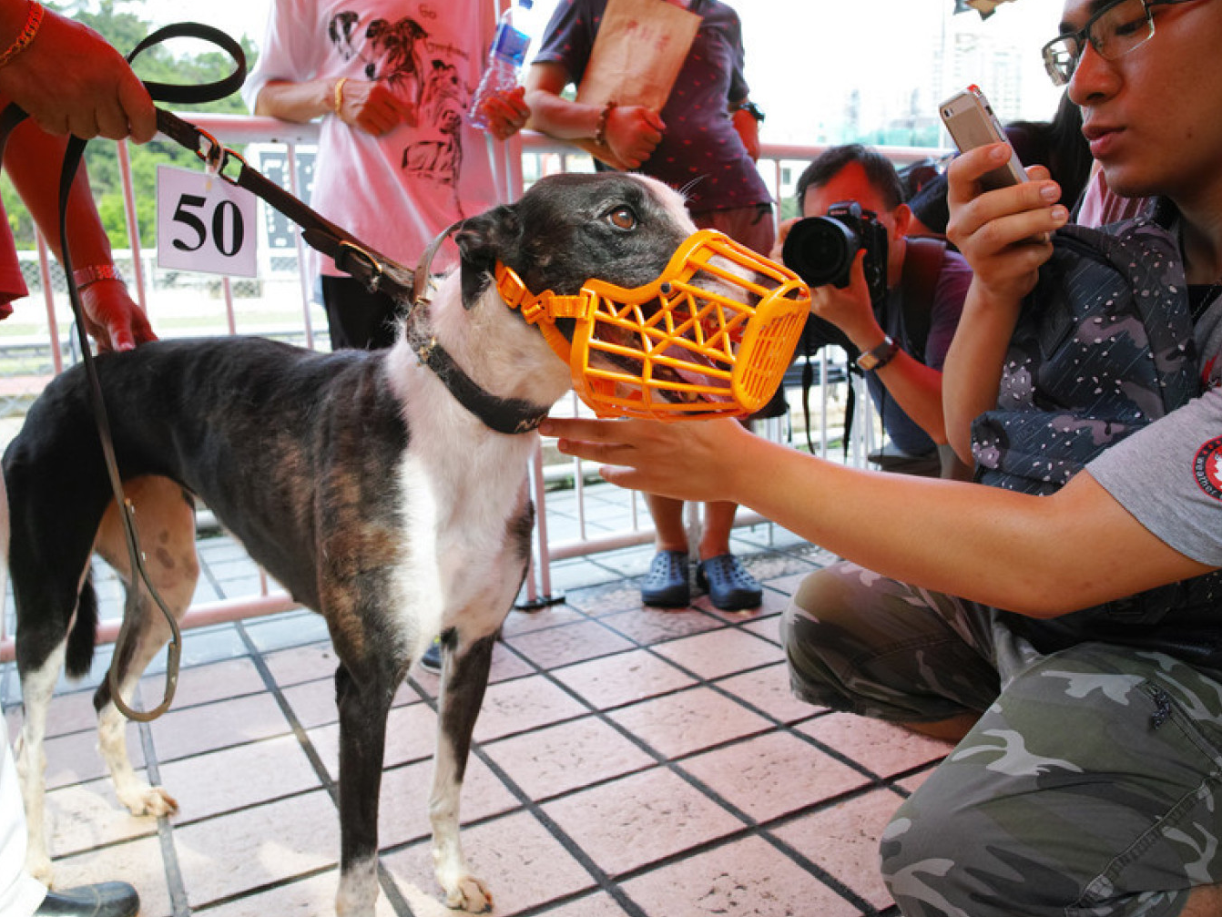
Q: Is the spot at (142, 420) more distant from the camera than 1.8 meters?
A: no
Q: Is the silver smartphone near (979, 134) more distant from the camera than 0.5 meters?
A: yes
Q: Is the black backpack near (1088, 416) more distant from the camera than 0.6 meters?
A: yes
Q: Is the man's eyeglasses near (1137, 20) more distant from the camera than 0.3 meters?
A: yes
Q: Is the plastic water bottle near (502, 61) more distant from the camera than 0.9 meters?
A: yes
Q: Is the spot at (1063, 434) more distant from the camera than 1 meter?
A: no
